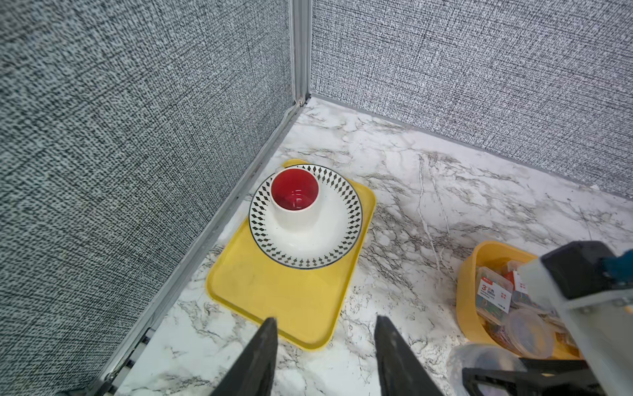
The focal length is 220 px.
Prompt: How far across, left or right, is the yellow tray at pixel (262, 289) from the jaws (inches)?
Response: 4 to the left

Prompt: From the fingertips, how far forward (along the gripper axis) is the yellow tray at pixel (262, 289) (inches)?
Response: 8

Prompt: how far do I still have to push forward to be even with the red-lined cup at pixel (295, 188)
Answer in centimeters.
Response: 31

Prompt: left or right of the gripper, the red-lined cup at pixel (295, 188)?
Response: left

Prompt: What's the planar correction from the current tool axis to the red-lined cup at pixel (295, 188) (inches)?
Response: 2 to the left, then 3 down

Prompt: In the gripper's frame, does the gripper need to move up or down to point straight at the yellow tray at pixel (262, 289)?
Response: down

